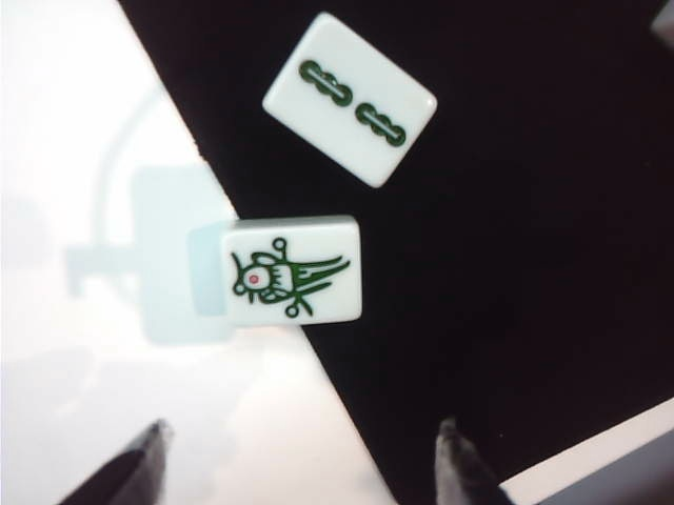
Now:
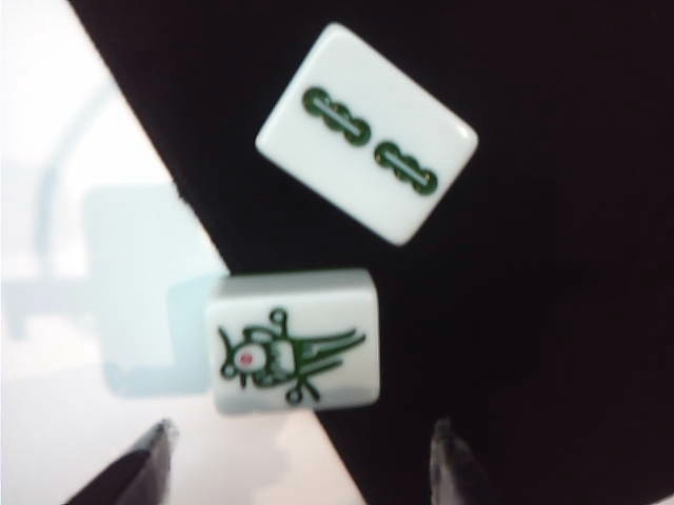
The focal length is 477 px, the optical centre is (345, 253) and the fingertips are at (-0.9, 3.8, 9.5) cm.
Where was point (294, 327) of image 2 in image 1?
[292, 253]
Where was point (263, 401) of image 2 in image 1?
[268, 314]
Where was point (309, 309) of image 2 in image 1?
[304, 239]
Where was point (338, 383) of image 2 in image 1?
[328, 301]
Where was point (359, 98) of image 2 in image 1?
[343, 69]
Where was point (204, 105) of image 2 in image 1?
[222, 78]
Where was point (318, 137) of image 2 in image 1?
[311, 98]
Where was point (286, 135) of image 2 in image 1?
[287, 96]
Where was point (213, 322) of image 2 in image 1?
[227, 248]
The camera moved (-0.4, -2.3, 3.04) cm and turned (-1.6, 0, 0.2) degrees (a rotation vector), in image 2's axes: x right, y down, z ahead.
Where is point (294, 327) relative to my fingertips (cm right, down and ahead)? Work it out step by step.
In image 1: (292, 253)
Lens distortion: small
Without the rotation = (292, 253) rotated by (1.6, 0, -0.2) degrees = (292, 240)
Shift in y = 240 - 327 = -87 px
Pixels from centre = 240 - 253 = -13 px
Depth = (focal length × move down - pixels from centre × move ahead) / shift = (477 × (-2.3) - (-13) × 3.04) / (-87) = (-1097.1 - (-39.52)) / (-87) = -1057.58 / (-87) = 12.2 cm
Right of the camera = (x - centre x) × depth / focal length = (294 - 345) × 12.2 / 477 = -1.3 cm
Down from the camera = (y - centre y) × depth / focal length = (327 - 253) × 12.2 / 477 = 1.9 cm
Offset = (right, down, depth) - fingertips = (-1.3, 1.9, 12.2) - (-0.9, 3.8, 9.5) = (-0.4, -1.9, 2.7) cm
Would closing now pinch that exact spot? no
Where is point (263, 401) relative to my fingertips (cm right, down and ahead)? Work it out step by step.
In image 1: (268, 314)
Lens distortion: small
Without the rotation = (268, 314) rotated by (1.6, 0, -0.2) degrees = (268, 301)
Shift in y = 301 - 401 = -100 px
Pixels from centre = 301 - 253 = 48 px
Depth = (focal length × move down - pixels from centre × move ahead) / shift = (477 × (-2.3) - 48 × 3.04) / (-100) = (-1097.1 - 145.92) / (-100) = -1243.02 / (-100) = 12.4 cm
Right of the camera = (x - centre x) × depth / focal length = (263 - 345) × 12.4 / 477 = -2.1 cm
Down from the camera = (y - centre y) × depth / focal length = (401 - 253) × 12.4 / 477 = 3.8 cm
Offset = (right, down, depth) - fingertips = (-2.1, 3.8, 12.4) - (-0.9, 3.8, 9.5) = (-1.2, 0.0, 2.9) cm
Would closing now pinch that exact spot? no
